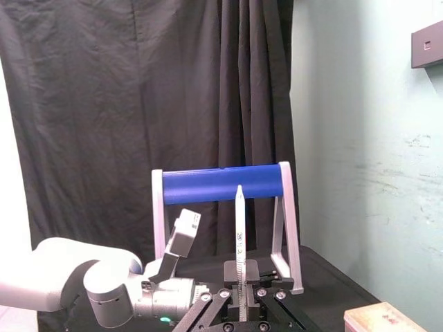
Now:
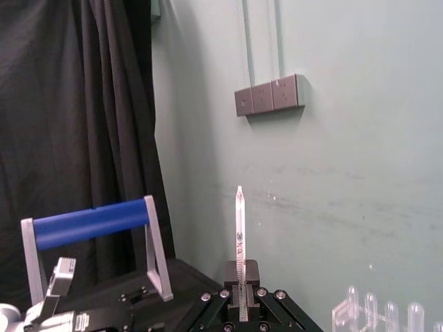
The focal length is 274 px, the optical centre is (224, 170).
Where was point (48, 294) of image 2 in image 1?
[167, 251]
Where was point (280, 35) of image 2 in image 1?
out of view
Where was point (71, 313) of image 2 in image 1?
[190, 281]
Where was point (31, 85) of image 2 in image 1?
[174, 54]
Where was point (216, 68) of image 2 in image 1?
[380, 10]
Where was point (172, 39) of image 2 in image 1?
out of view
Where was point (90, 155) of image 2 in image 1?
[220, 122]
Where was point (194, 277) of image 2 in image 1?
[330, 273]
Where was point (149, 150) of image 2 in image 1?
[283, 117]
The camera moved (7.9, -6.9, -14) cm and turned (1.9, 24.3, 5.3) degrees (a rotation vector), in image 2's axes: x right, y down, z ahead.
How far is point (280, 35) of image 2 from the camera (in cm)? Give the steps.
In image 1: out of view, so can't triangulate
Depth by eye: about 79.7 cm
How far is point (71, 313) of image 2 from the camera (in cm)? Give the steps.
In image 1: (190, 281)
Lens distortion: small
Corrected for the turn = (190, 281) rotated by (-1.9, -24.3, -5.3) degrees = (69, 319)
Shift in y = 319 - 313 = 6 px, too small to triangulate
Depth by eye: about 46.9 cm
